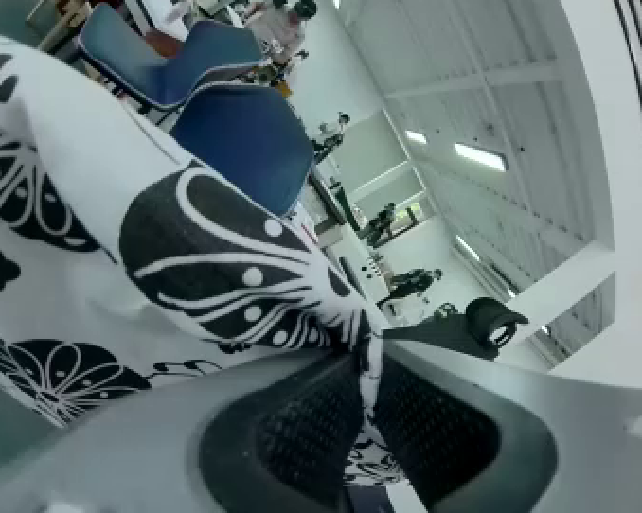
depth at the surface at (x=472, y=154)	3.08 m
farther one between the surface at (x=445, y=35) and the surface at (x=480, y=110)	the surface at (x=480, y=110)
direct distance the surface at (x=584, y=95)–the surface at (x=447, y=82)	2.33 m
